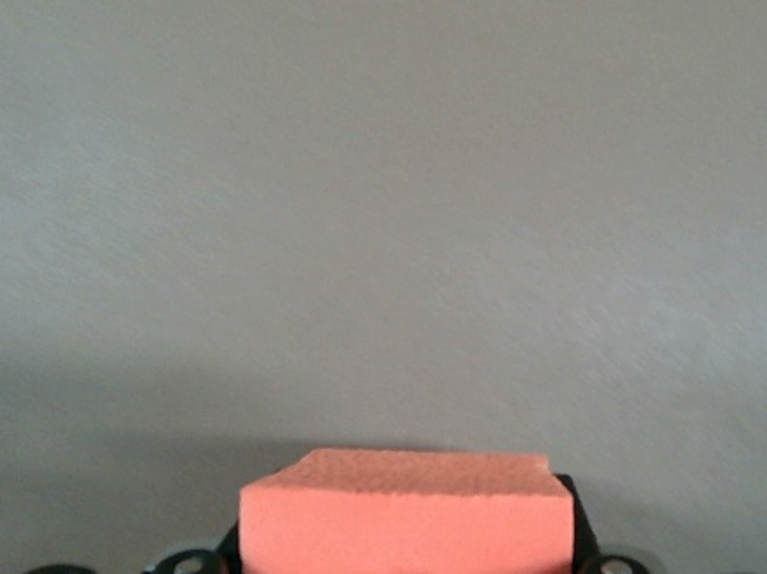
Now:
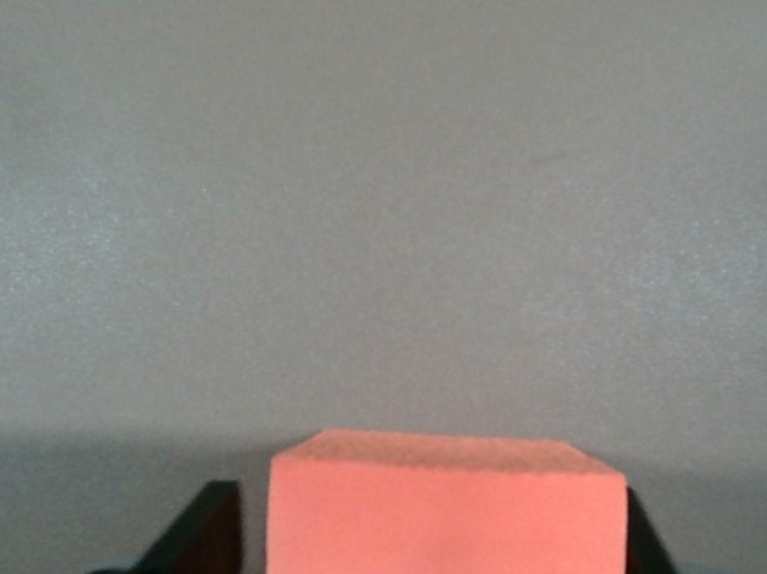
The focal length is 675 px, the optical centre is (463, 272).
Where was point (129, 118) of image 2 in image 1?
[314, 423]
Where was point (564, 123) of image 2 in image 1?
[667, 491]
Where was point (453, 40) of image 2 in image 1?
[591, 402]
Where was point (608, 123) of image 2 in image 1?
[700, 497]
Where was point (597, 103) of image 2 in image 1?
[695, 477]
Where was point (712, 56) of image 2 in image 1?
out of view
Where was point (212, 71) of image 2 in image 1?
[390, 393]
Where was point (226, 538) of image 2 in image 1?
on the gripper
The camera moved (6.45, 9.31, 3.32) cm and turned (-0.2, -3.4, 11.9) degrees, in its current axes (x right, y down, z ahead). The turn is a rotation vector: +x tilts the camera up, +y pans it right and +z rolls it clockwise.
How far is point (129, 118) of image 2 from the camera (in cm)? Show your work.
Same point in image 1: (314, 423)
Lens distortion: small
Without the rotation = (314, 423) rotated by (0.2, 3.4, -11.9) degrees = (389, 442)
Shift in y = 442 - 118 = 324 px
Pixels from centre = 442 - 272 = 170 px
Depth = (focal length * move down - pixels from centre * move ahead) / shift = (675 * 9.31 - 170 * 3.32) / 324 = (6284.25 - 564.4) / 324 = 5719.85 / 324 = 17.7 cm
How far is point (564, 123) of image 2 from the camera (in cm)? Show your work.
Same point in image 1: (667, 491)
Lens distortion: small
Without the rotation = (667, 491) rotated by (0.2, 3.4, -11.9) degrees = (753, 441)
Shift in y = 441 - 123 = 318 px
Pixels from centre = 441 - 272 = 169 px
Depth = (focal length * move down - pixels from centre * move ahead) / shift = (675 * 9.31 - 169 * 3.32) / 318 = (6284.25 - 561.08) / 318 = 5723.17 / 318 = 18.0 cm
